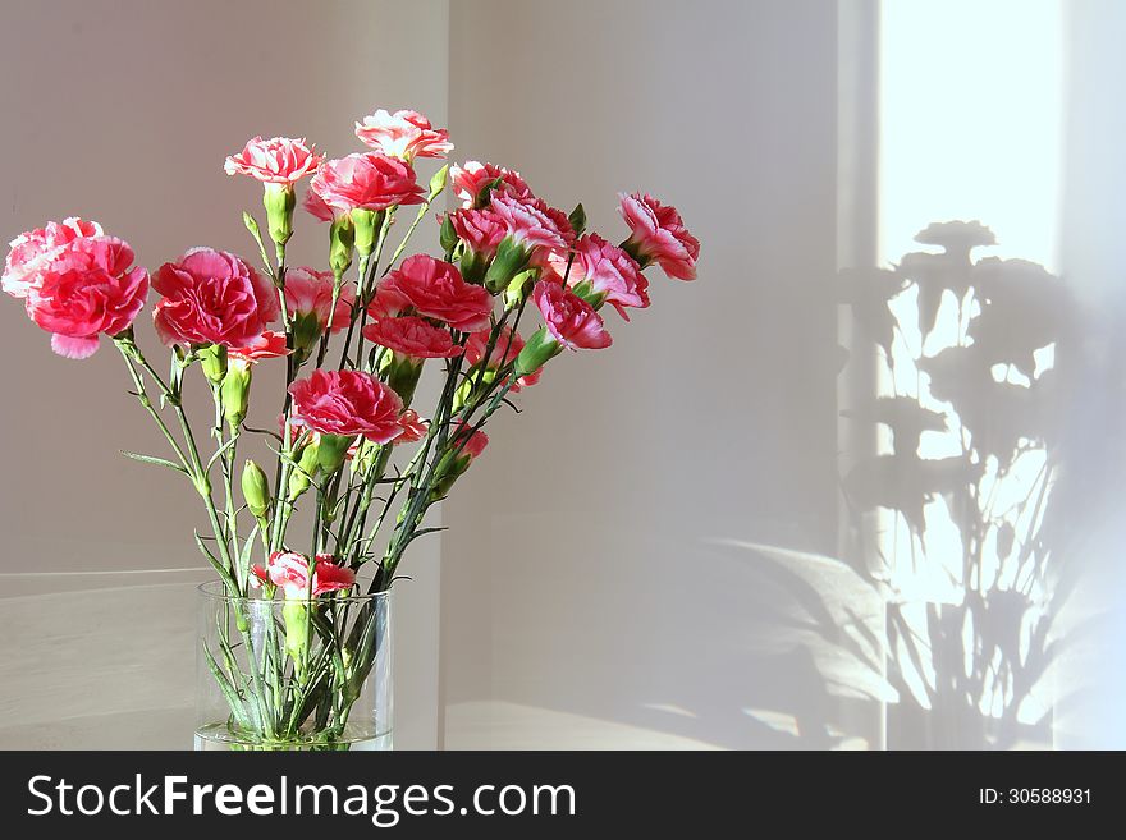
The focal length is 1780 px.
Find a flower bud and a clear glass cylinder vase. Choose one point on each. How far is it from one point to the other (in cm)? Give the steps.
Flower bud: pixel (236, 393), depth ≈ 76.8 cm
Clear glass cylinder vase: pixel (293, 671), depth ≈ 77.8 cm
Difference across the image ≈ 12.4 cm
Depth difference = 77.8 - 76.8 = 1.0 cm
Total distance = √(difference across the image² + depth difference²) = √(12.4² + 1.0²) = 12.4 cm
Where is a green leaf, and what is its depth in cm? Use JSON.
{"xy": [225, 688], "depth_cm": 78.7}
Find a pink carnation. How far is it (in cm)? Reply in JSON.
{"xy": [213, 299], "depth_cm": 72.6}
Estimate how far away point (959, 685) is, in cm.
94.0
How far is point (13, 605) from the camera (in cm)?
89.8
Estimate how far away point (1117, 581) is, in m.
0.882
